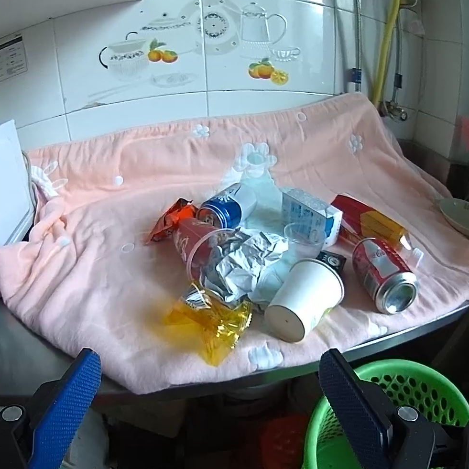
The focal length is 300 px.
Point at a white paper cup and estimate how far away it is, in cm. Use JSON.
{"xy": [303, 299], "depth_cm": 30.1}
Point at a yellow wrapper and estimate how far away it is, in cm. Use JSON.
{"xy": [208, 318], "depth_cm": 29.0}
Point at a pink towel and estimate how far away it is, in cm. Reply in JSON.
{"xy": [112, 268], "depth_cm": 44.4}
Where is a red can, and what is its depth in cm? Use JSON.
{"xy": [385, 275], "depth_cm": 31.3}
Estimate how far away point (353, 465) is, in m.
0.43
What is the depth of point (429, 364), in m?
0.47
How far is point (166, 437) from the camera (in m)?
0.78
